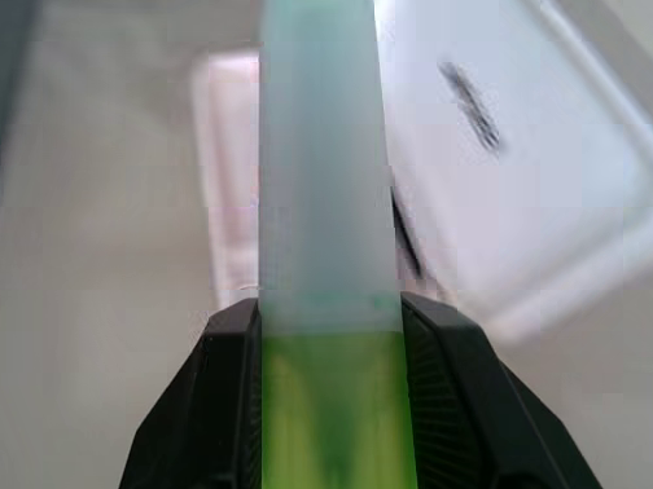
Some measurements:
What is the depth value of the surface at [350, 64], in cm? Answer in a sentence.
Measured from the camera, the surface at [350, 64] is 11.5 cm away.

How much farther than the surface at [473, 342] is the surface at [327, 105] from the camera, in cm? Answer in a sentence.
The offset in depth of the surface at [327, 105] relative to the surface at [473, 342] is 3.6 cm.

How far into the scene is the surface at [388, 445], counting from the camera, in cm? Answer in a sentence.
The surface at [388, 445] lies at roughly 8.2 cm from the camera.

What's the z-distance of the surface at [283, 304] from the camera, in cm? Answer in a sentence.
From the lens, the surface at [283, 304] is about 9.0 cm away.

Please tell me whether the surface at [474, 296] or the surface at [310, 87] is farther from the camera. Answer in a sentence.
Comparing the surface at [474, 296] with the surface at [310, 87], the object at greater depth is the surface at [474, 296].

